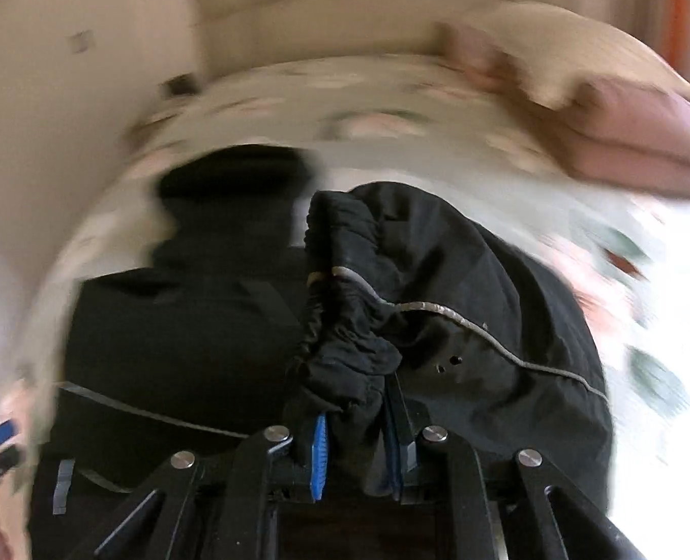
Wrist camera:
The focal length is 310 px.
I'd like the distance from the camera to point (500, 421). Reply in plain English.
From the viewpoint of this photo, point (500, 421) is 0.138 m away.
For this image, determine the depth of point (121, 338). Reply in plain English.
The distance between the lens and point (121, 338) is 0.309 m.
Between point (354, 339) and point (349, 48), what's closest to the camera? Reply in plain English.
Of point (354, 339) and point (349, 48), the one in front from the camera's view is point (354, 339).
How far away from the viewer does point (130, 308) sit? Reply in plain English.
The photo places point (130, 308) at a depth of 0.338 m.
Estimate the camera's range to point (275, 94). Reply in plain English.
The photo places point (275, 94) at a depth of 0.881 m.
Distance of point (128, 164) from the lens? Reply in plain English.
From the lens, point (128, 164) is about 0.734 m away.
